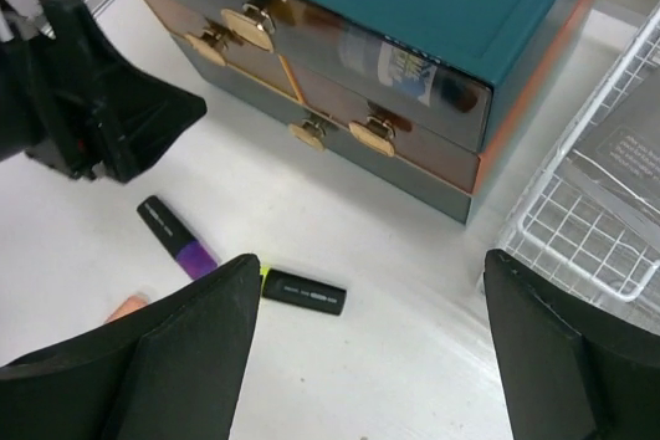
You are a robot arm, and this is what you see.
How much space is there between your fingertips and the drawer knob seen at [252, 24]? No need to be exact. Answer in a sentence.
The Euclidean distance from the gripper fingertips to the drawer knob seen at [252, 24] is 0.21 m.
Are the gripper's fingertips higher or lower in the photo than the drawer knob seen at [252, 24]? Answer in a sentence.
The gripper's fingertips are lower in the photo.
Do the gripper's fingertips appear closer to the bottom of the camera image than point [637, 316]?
No.
